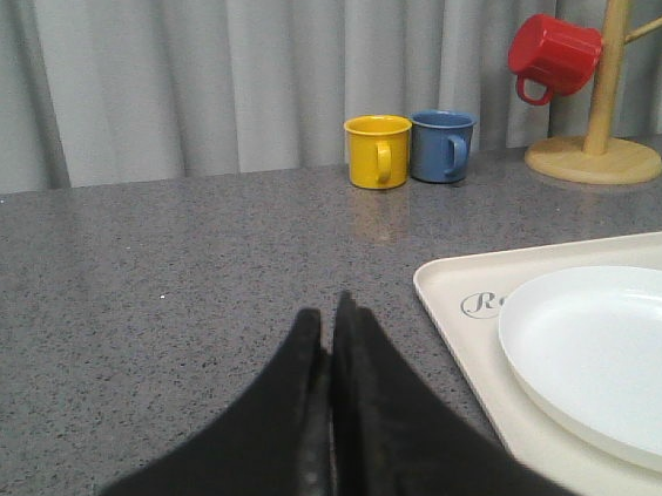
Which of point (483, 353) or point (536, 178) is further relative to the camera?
point (536, 178)

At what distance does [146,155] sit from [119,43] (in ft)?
0.421

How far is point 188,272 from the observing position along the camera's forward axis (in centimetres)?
49.3

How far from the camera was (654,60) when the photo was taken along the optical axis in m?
0.755

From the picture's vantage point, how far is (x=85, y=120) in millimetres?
657

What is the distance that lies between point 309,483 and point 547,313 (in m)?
0.373

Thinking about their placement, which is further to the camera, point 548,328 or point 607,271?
point 607,271

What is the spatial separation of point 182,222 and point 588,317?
1.266 feet

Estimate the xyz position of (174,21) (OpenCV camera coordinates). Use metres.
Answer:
(-0.177, -0.255, 0.643)

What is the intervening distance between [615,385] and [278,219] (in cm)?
34.6

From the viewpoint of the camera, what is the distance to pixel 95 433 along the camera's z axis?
0.332m

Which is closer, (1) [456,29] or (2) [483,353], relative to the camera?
(2) [483,353]

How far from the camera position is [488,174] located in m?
0.684

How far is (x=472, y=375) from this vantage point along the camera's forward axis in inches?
13.63

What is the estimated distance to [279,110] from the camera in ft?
2.267

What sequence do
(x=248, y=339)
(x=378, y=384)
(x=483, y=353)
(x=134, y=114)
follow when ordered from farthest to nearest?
(x=134, y=114)
(x=248, y=339)
(x=483, y=353)
(x=378, y=384)

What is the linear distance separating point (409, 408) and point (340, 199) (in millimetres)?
554

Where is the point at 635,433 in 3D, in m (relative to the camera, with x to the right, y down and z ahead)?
(0.161, 0.098, 0.311)

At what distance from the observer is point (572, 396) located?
0.338 m

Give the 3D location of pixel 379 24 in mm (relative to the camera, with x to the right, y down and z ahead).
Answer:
(57, -262, 661)

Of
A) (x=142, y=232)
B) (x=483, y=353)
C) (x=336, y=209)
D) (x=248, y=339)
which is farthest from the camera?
(x=336, y=209)

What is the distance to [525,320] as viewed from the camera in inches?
15.46

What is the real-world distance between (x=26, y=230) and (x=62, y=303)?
0.170m
